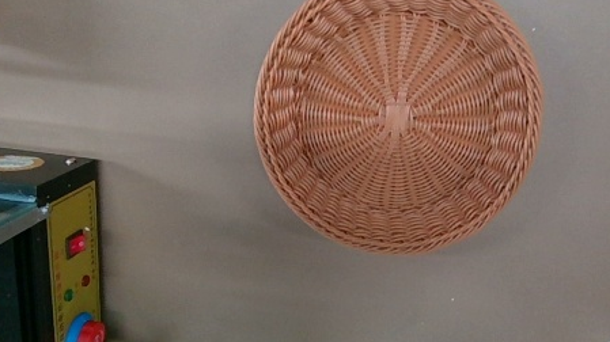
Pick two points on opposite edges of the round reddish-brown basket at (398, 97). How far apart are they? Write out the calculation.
Actual span ≈ 28.6 cm
Edge pixels: (258, 86), (538, 133)
Span in the image = √((538 − 258)² + (133 − 86)²) = 284 px
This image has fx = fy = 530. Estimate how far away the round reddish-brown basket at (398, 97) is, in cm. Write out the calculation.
Distance = focal length × actual span ÷ span in the image = 530 × 28.6 ÷ 284 = 53.4 cm
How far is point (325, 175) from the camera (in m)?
0.60
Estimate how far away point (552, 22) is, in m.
0.55
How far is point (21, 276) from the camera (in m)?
0.52
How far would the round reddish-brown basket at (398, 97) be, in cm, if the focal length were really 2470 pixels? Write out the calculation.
Distance = focal length × actual span ÷ span in the image = 2470 × 28.6 ÷ 284 = 248.7 cm
